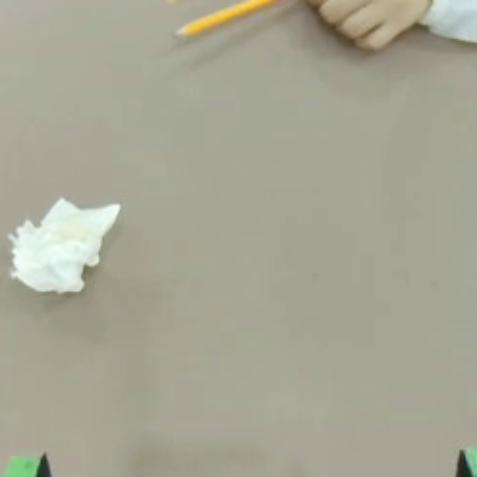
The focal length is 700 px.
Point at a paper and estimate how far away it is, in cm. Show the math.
Position in the image: (55, 250)
Opposite edges: (57, 292), (67, 202)
Size in the image = sqrt((67 - 57)^2 + (292 - 202)^2) = 91 px
Physical size ≈ 6.3 cm
Depth = focal length * physical size / size in the image = 700 * 6.3 / 91 = 48.5 cm
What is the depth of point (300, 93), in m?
0.541
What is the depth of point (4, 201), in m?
0.491
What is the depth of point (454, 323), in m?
0.498
